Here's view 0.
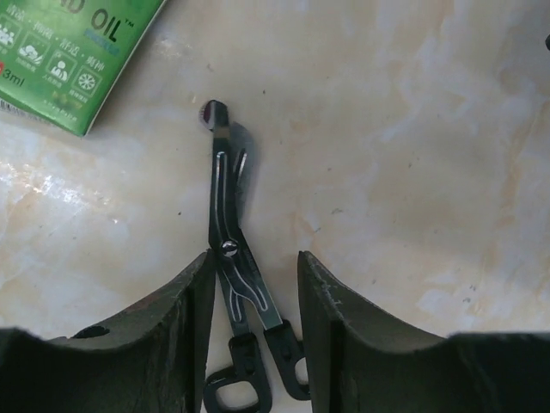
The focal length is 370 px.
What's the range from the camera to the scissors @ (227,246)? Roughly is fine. 146 millimeters.
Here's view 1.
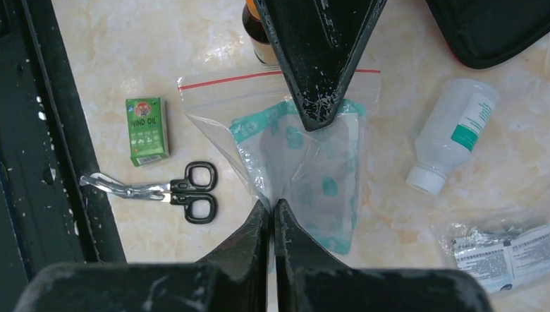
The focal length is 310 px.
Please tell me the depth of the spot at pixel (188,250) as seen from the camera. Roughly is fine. 307 millimeters.
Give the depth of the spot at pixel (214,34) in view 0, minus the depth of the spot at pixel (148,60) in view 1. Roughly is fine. -196 millimeters.
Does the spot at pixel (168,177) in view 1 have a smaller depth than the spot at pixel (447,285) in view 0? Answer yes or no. No.
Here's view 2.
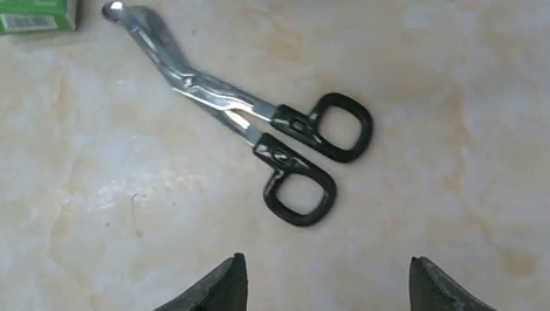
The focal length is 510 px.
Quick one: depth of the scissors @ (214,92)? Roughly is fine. 260 millimeters.
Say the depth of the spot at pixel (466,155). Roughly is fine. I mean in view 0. 162 millimeters.
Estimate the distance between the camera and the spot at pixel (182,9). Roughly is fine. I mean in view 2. 267 millimeters.
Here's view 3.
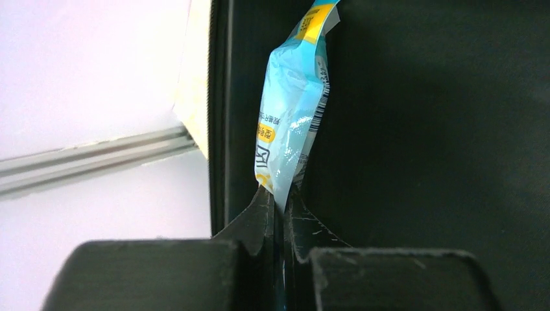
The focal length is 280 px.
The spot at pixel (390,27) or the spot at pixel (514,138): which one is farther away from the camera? The spot at pixel (390,27).
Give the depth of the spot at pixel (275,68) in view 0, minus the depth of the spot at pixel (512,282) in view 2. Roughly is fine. -101 millimeters.
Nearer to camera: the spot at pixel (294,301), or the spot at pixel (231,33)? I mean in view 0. The spot at pixel (231,33).
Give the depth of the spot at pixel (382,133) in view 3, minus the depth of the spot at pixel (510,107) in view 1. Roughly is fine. -121 millimeters.
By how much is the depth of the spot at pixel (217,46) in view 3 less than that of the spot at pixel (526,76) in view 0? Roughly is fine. 25 millimeters.
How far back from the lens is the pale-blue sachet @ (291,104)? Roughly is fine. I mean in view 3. 109 millimeters.
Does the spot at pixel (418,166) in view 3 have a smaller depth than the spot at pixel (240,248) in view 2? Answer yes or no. Yes.
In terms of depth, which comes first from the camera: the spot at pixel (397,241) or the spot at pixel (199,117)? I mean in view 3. The spot at pixel (397,241).
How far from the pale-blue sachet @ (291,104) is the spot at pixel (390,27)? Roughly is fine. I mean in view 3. 79 millimeters.
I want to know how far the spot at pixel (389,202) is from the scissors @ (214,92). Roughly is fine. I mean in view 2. 102 millimeters.
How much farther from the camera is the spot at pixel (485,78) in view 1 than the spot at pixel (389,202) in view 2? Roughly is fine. 42 millimeters.
